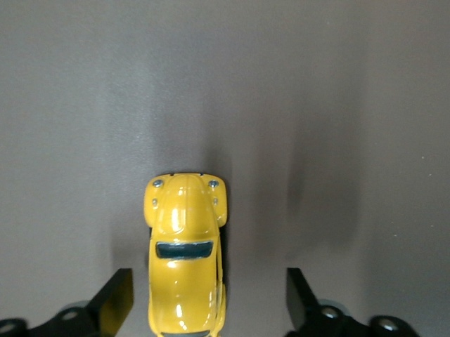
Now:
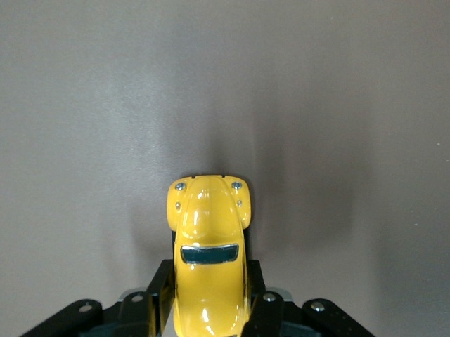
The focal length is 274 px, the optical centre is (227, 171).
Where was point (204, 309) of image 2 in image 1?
[178, 304]
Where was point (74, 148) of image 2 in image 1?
[55, 132]
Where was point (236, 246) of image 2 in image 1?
[210, 243]
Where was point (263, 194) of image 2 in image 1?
[246, 194]
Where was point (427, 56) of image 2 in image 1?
[419, 69]
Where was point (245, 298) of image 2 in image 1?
[219, 295]
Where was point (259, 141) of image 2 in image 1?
[246, 140]
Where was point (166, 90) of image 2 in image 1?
[156, 81]
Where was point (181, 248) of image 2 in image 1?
[156, 244]
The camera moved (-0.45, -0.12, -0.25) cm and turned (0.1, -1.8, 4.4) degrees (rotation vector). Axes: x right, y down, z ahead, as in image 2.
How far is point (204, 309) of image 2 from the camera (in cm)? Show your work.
Same point in image 1: (178, 304)
Lens distortion: small
Without the rotation = (178, 304) rotated by (-0.1, 1.8, -4.4) degrees = (197, 307)
Parallax in x = 197 - 204 = -7 px, too small to triangulate
Depth ≈ 13.8 cm
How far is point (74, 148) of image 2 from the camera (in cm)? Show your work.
Same point in image 1: (55, 132)
Lens distortion: small
Without the rotation = (55, 132) rotated by (-0.1, 1.8, -4.4) degrees = (64, 146)
Parallax in x = 64 - 74 = -10 px
Pixels from centre = 64 - 227 = -163 px
Depth = (focal length · move right - pixels from centre · move ahead) / parallax = (274 · (-0.45) - (-163) · (-0.25)) / (-10) = (-123.3 - 40.75) / (-10) = -164.05 / (-10) = 16.4 cm
